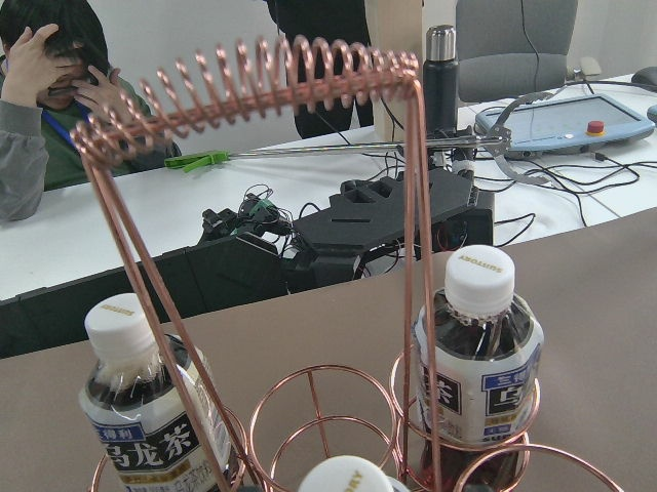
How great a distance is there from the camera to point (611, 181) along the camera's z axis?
0.85m

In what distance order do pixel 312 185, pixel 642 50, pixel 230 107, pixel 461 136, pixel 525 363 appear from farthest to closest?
pixel 642 50 → pixel 312 185 → pixel 461 136 → pixel 525 363 → pixel 230 107

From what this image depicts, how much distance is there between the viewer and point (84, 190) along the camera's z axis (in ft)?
3.61

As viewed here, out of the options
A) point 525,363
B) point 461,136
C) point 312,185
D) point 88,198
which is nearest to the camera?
point 525,363

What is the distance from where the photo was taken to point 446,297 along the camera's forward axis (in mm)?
226

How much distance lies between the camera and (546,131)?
97.6 cm

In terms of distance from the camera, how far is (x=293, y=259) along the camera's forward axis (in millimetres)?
631

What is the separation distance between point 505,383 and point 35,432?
427 mm

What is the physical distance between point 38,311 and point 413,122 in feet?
1.80

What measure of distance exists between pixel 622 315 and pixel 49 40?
3.480ft

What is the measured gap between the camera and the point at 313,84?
0.403ft

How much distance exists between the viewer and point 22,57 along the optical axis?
90.7 cm

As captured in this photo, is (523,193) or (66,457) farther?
(523,193)

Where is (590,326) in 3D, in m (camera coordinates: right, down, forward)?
(0.249, 0.074, 0.454)

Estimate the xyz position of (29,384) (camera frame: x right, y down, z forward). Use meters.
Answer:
(-0.307, 0.140, 0.487)

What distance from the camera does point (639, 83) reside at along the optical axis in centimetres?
118.7

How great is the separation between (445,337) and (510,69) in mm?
1991

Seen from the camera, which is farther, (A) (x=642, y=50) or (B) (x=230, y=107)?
(A) (x=642, y=50)

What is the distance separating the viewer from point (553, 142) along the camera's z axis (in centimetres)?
92.5

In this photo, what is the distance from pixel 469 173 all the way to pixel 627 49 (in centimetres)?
226.3

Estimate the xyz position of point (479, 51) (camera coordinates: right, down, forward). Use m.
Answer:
(0.624, -0.817, 1.974)

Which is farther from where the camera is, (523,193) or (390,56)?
(523,193)

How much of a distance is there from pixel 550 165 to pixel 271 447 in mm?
779
